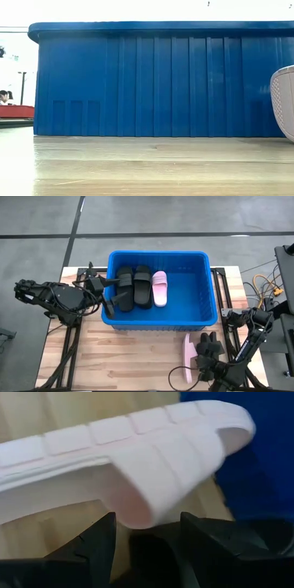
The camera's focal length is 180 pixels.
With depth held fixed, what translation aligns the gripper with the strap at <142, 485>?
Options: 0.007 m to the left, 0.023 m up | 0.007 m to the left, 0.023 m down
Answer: 0.007 m to the left, 0.023 m up
